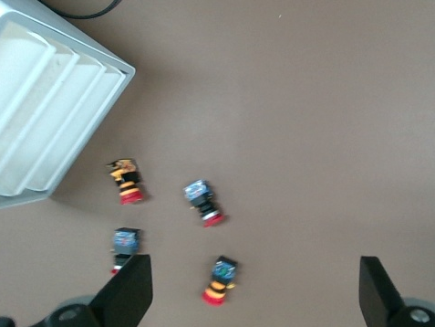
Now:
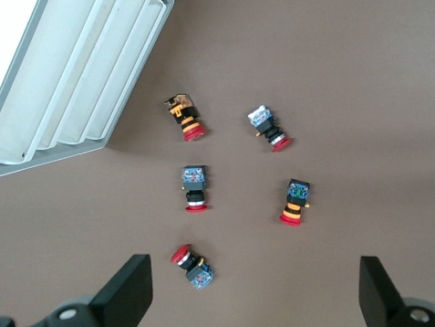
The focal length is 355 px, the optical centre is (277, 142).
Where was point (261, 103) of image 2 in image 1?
[200, 177]
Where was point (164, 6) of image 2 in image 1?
[123, 76]
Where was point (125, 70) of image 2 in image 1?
[75, 130]
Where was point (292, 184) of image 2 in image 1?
[219, 261]
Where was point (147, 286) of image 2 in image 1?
on the gripper
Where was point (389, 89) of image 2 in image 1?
[327, 181]
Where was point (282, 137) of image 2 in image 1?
[215, 213]
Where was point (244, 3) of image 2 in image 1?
[199, 81]
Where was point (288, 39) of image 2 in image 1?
[235, 120]
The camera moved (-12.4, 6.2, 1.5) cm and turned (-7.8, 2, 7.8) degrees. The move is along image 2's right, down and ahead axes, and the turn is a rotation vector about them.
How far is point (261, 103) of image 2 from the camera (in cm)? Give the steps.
Same point in image 1: (200, 177)
Lens distortion: small
With the camera's turn undone = (200, 177) rotated by (7.8, -2, -7.8) degrees = (190, 140)
Parallax in x = 190 - 261 = -71 px
Pixels from centre = 190 - 277 = -87 px
Depth = (focal length * move right - pixels from centre * move ahead) / parallax = (355 * (-12.4) - (-87) * 1.5) / (-71) = (-4402 - (-130.5)) / (-71) = -4271.5 / (-71) = 60.2 cm
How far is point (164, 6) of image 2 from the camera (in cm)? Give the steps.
Same point in image 1: (123, 76)
Lens distortion: small
With the camera's turn undone = (123, 76) rotated by (7.8, -2, -7.8) degrees = (92, 47)
Parallax in x = 92 - 164 = -72 px
Pixels from centre = 92 - 277 = -185 px
Depth = (focal length * move right - pixels from centre * move ahead) / parallax = (355 * (-12.4) - (-185) * 1.5) / (-72) = (-4402 - (-277.5)) / (-72) = -4124.5 / (-72) = 57.3 cm
